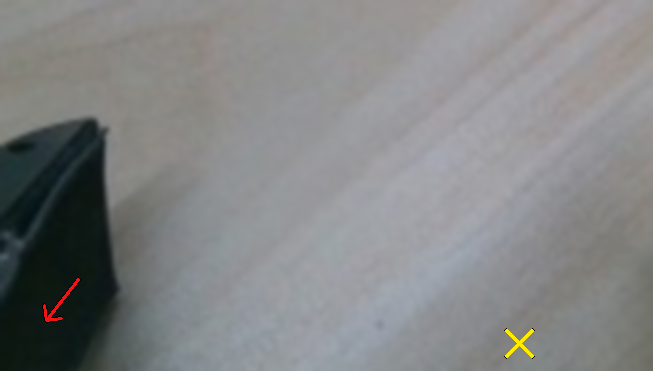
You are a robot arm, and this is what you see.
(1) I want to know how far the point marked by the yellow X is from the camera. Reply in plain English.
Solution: It's roughly 10.7 cm from the lens.
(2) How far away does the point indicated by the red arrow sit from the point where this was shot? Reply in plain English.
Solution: 7.6 cm from the camera.
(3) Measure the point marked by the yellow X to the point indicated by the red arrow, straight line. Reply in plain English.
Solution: Straight line: 6.0 cm.
